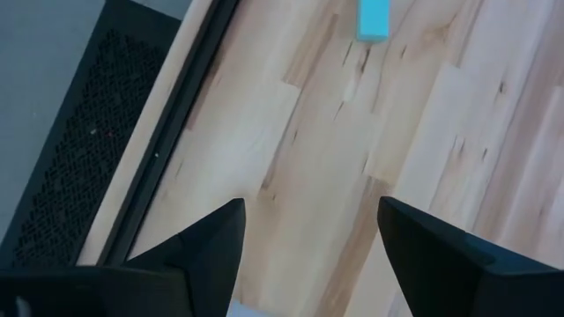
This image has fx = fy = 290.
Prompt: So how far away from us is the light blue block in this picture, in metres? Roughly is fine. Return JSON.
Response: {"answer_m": 0.30}

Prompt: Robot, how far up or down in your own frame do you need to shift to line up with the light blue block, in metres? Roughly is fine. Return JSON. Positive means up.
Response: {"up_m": 0.08}

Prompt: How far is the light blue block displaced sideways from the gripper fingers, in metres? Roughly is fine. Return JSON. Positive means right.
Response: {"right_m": 0.08}

